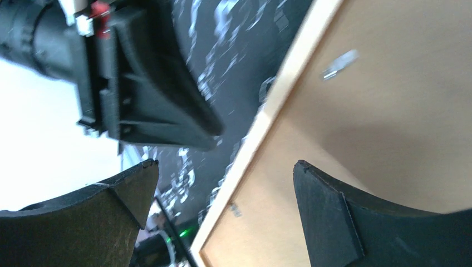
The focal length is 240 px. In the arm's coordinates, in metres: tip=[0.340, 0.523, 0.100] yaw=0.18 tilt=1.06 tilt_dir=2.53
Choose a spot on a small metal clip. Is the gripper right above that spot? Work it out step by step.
Small metal clip: at (348, 58)
Where the gripper would land: (290, 147)
Gap right in the image ≈ 0.041 m
Gap up in the image ≈ 0.064 m
Image right, in the arm's axes = (cos(yaw), sin(yaw)) = (cos(0.18), sin(0.18)) = (0.984, 0.179)
Image up, in the arm's axes = (-sin(yaw), cos(yaw)) = (-0.179, 0.984)
Move = gap right × image right + gap up × image up = 0.041 × (0.984, 0.179) + 0.064 × (-0.179, 0.984) = (0.029, 0.070) m
New position = tip + move = (0.340, 0.523) + (0.029, 0.070) = (0.369, 0.593) m
Distance to move = √(0.029² + 0.070²) = 0.076 m
Lined up (within 0.02 m)? 0.076 ≥ 0.02, so no
